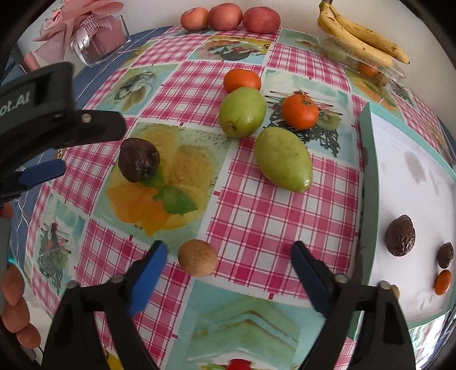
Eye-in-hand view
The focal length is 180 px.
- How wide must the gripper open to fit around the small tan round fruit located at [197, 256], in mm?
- About 26 mm across.
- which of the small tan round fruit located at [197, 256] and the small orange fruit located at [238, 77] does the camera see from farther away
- The small orange fruit is more distant.
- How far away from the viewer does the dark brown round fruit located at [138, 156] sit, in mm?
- Maybe 122 mm.
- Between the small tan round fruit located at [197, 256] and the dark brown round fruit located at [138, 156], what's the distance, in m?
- Just about 0.087 m.
